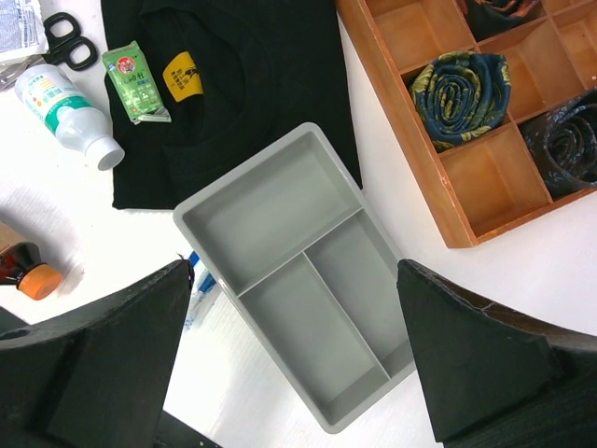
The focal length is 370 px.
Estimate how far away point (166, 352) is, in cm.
12.0
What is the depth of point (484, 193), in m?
0.376
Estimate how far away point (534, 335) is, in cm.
7.2
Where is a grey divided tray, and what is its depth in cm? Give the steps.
Position in the image: (286, 232)
Opposite edges: (240, 165), (390, 389)
Apparent size = sqrt((390 - 240)^2 + (389 - 165)^2) = 270 px
Real size ≈ 23.3 cm
Depth = focal length * real size / apparent size = 370 * 23.3 / 270 = 31.9 cm
